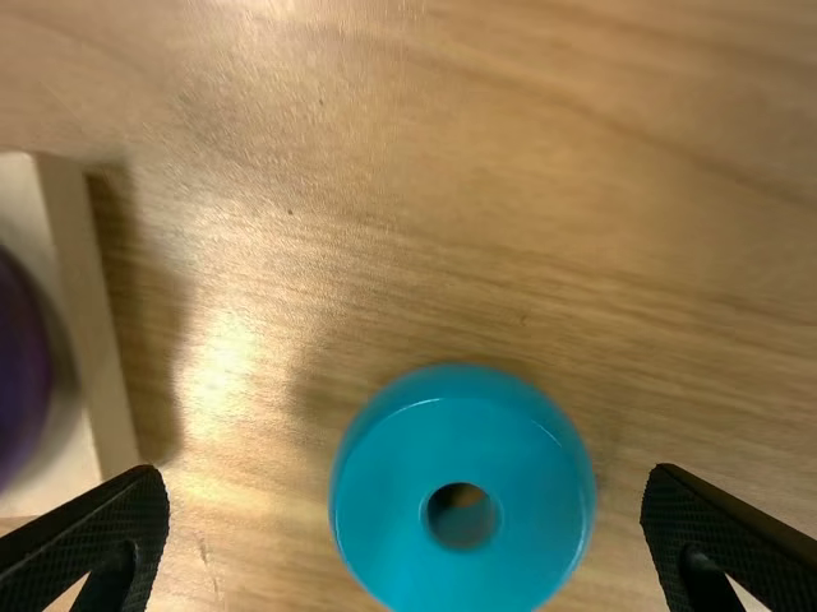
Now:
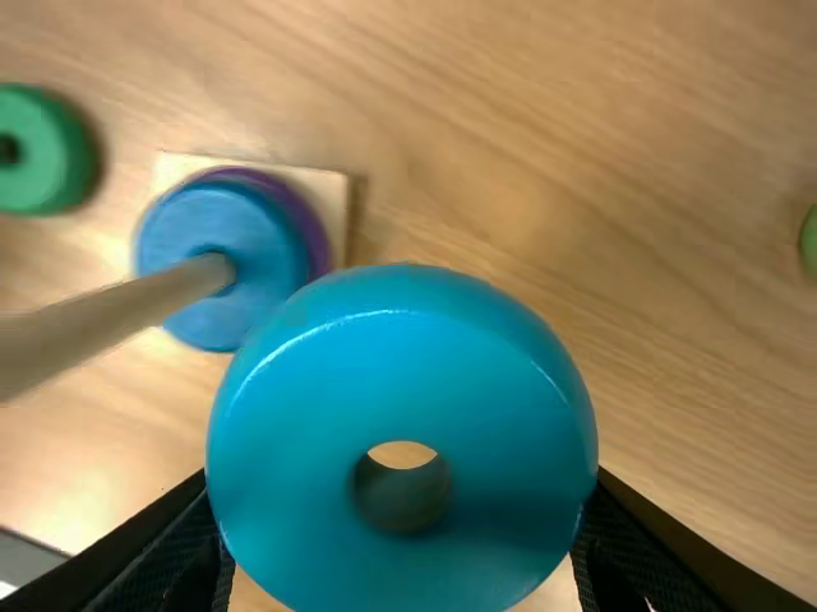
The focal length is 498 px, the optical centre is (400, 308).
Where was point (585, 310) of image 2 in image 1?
[602, 310]
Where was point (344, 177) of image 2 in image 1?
[27, 158]
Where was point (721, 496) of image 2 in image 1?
out of view
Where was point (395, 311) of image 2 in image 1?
moved
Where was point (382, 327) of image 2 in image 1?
moved
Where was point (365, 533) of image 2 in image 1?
moved
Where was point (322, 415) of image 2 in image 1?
moved
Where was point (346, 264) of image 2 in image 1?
[132, 325]
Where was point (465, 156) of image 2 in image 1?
[283, 69]
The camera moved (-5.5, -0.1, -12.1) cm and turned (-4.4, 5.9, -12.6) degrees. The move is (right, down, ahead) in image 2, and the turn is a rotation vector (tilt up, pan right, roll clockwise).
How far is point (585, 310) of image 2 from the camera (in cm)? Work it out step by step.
Same point in image 1: (602, 310)
Lens distortion: small
Corrected for the turn = (602, 310) rotated by (4.4, -5.9, 12.6) degrees = (544, 310)
Disparity in x = 544 - 585 = -41 px
Pixels from centre = 544 - 400 = 144 px
Depth = (focal length * move right - pixels from centre * move ahead) / disparity = (498 * (-5.5) - 144 * (-12.1)) / (-41) = (-2739 - (-1742.4)) / (-41) = -996.6 / (-41) = 24.3 cm
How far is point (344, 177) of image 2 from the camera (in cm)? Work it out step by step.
Same point in image 1: (27, 158)
Lens distortion: small
Corrected for the turn = (27, 158) rotated by (4.4, -5.9, 12.6) degrees = (-22, 6)
Disparity in x = -22 - 344 = -366 px
Pixels from centre = -22 - 400 = -422 px
Depth = (focal length * move right - pixels from centre * move ahead) / disparity = (498 * (-5.5) - (-422) * (-12.1)) / (-366) = (-2739 - 5106.2) / (-366) = -7845.2 / (-366) = 21.4 cm
